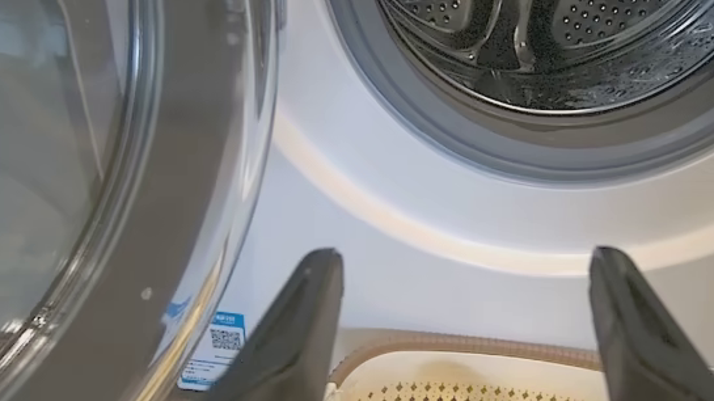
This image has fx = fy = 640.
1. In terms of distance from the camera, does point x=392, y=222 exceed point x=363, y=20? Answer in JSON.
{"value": true}
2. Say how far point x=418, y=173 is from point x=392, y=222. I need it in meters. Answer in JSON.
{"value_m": 0.043}
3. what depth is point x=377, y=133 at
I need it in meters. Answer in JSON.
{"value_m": 0.449}
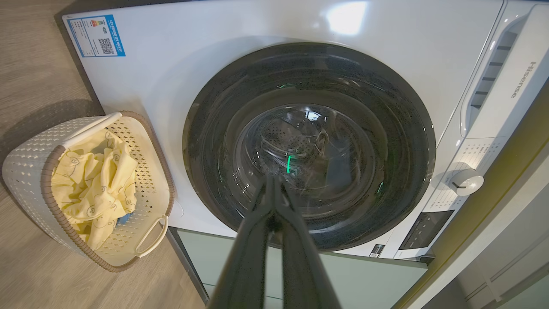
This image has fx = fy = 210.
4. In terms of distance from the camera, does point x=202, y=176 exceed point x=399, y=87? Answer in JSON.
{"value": true}
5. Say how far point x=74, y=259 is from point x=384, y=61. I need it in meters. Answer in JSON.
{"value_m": 0.714}
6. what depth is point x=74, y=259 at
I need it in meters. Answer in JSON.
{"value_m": 0.435}
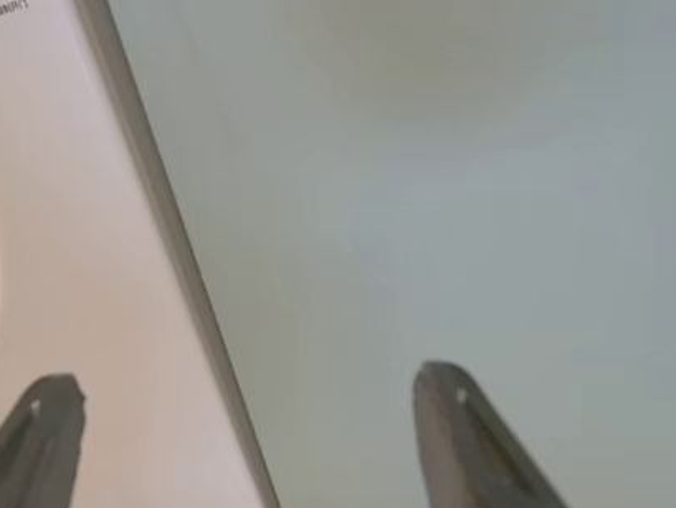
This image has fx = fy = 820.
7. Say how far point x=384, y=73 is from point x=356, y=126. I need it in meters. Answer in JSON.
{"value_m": 0.025}
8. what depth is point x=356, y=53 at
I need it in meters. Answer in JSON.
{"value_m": 0.328}
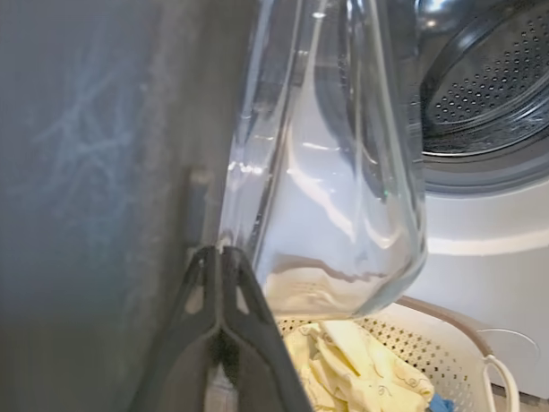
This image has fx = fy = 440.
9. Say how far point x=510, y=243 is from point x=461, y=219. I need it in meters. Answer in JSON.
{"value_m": 0.060}
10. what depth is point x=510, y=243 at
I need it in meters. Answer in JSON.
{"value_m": 0.559}
